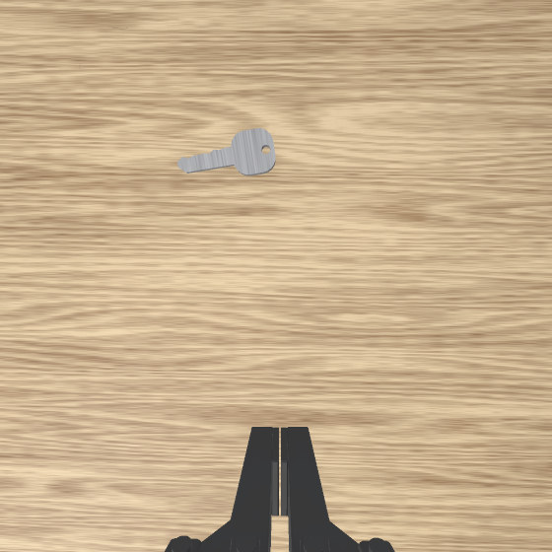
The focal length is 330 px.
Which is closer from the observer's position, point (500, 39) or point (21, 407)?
point (500, 39)

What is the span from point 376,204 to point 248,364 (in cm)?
9.8

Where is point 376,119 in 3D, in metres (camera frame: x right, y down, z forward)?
(0.045, -0.070, 0.149)

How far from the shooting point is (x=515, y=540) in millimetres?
172

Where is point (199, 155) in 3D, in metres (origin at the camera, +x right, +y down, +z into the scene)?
(-0.035, -0.055, 0.150)

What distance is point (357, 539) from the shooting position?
0.174 meters

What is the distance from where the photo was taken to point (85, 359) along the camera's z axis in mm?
166

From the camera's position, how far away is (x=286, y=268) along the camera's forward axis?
158mm

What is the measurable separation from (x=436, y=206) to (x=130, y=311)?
0.154m

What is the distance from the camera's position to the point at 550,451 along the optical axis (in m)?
0.165

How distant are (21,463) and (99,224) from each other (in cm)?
13.4

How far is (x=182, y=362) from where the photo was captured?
0.165 m

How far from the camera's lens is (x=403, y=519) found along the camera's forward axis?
172 millimetres

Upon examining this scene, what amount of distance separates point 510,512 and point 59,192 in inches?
10.82

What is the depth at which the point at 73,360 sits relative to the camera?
16.6 cm

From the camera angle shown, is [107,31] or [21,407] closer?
[107,31]

